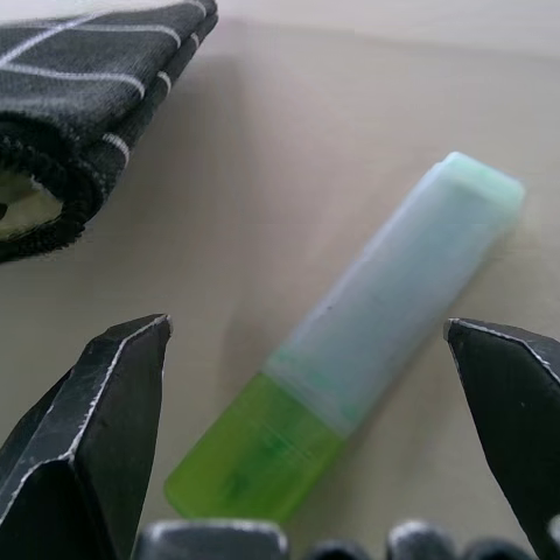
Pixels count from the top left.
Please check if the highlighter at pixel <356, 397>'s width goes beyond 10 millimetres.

yes

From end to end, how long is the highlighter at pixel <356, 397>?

approximately 110 millimetres

